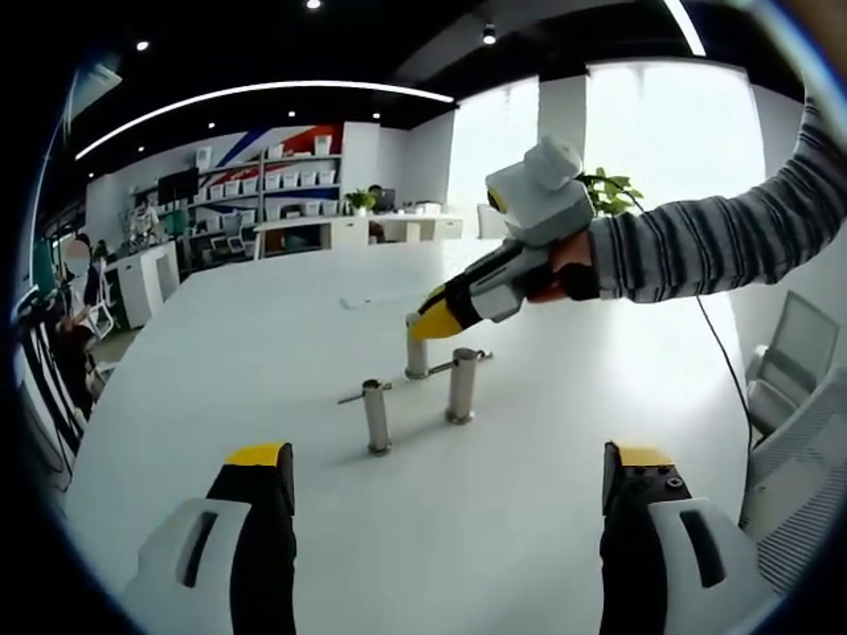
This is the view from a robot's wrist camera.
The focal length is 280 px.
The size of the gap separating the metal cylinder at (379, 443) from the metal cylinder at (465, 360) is 56 millimeters.
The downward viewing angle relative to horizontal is 24°.
